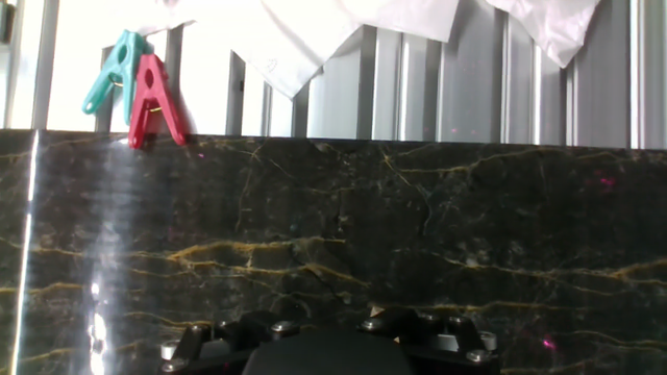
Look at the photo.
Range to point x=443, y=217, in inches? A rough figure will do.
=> 11
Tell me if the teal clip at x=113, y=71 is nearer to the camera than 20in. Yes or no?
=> yes
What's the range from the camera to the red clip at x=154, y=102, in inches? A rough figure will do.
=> 11
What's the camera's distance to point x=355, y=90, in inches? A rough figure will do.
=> 11
